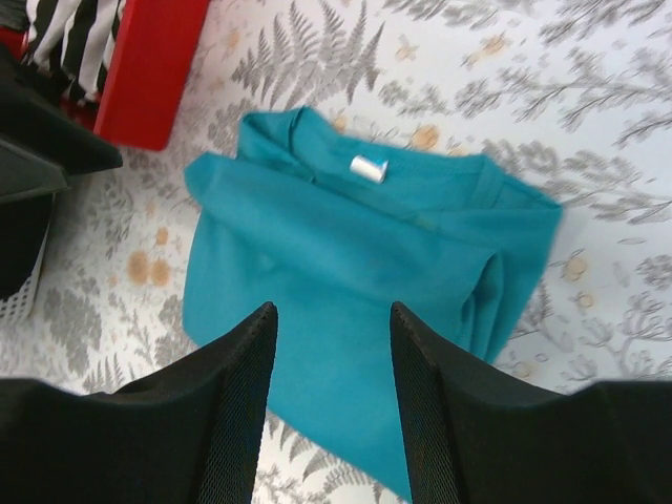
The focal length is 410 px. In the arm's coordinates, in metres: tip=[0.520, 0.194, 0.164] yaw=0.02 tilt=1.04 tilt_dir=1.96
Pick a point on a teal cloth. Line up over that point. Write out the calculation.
Teal cloth: at (448, 238)
Going straight down, the gripper lands at: (416, 300)
Offset right in the image ≈ 0.009 m
Offset up in the image ≈ 0.036 m
Image right, in the arm's axes = (cos(yaw), sin(yaw)) = (cos(0.02), sin(0.02)) = (1.000, 0.020)
Image up, in the arm's axes = (-sin(yaw), cos(yaw)) = (-0.020, 1.000)
Move = offset right · image right + offset up · image up = 0.009 · (1.000, 0.020) + 0.036 · (-0.020, 1.000) = (0.008, 0.036) m
New position = tip + move = (0.520, 0.194) + (0.008, 0.036) = (0.528, 0.230) m
Length of the move = √(0.008² + 0.036²) = 0.037 m
Lined up to begin with (within 0.02 m)? 0.037 ≥ 0.02, so no
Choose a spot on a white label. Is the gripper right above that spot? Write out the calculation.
White label: at (362, 167)
Going straight down, the gripper lands at: (416, 300)
Offset right in the image ≈ -0.056 m
Offset up in the image ≈ 0.091 m
Image right, in the arm's axes = (cos(yaw), sin(yaw)) = (cos(0.02), sin(0.02)) = (1.000, 0.020)
Image up, in the arm's axes = (-sin(yaw), cos(yaw)) = (-0.020, 1.000)
Move = offset right · image right + offset up · image up = -0.056 · (1.000, 0.020) + 0.091 · (-0.020, 1.000) = (-0.058, 0.090) m
New position = tip + move = (0.520, 0.194) + (-0.058, 0.090) = (0.462, 0.284) m
Length of the move = √((-0.058)² + 0.090²) = 0.107 m
Lined up (within 0.02 m)? 0.107 ≥ 0.02, so no
